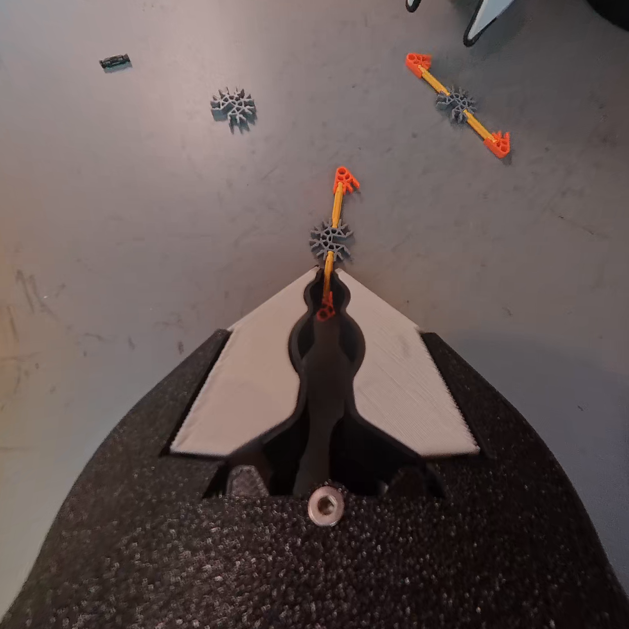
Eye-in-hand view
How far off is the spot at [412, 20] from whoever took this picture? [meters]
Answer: 0.185 metres
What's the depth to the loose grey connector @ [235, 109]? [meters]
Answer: 0.165 metres
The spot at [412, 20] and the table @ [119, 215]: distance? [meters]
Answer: 0.205 metres
